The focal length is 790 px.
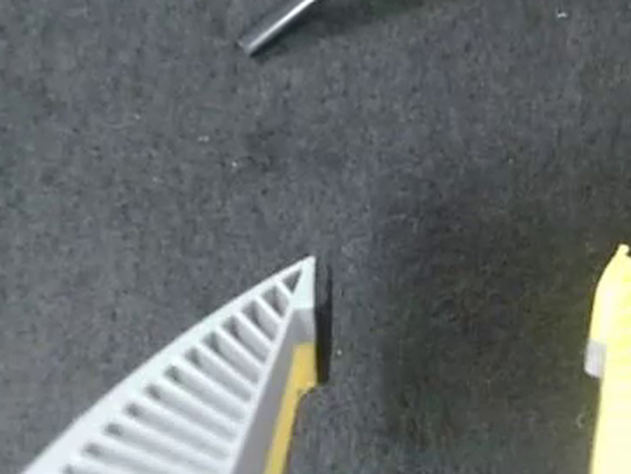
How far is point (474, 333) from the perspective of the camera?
0.149 meters

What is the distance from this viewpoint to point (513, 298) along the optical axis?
148 millimetres

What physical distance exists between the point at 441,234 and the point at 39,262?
78 millimetres

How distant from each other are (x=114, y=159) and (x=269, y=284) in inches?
2.12

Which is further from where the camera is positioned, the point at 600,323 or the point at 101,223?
the point at 101,223

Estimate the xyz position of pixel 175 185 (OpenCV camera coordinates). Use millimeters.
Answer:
(-27, -10, 155)

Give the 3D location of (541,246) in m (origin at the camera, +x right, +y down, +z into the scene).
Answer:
(0.042, 0.002, 0.147)

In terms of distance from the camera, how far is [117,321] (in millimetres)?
157

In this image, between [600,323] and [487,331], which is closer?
[600,323]

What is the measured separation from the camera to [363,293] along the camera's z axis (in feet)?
0.496

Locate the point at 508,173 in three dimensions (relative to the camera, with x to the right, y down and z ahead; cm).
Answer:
(3.6, -1.2, 14.7)

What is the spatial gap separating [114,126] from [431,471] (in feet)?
0.292

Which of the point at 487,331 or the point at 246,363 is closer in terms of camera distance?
the point at 246,363

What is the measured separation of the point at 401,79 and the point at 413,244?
0.032 metres

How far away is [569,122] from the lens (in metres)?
0.145

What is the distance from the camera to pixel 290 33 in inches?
5.95

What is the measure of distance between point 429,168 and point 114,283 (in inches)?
2.54

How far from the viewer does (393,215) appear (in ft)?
0.492

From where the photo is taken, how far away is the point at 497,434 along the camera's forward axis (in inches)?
5.88

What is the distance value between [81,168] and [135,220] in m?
0.015

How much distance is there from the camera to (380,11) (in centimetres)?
14.9
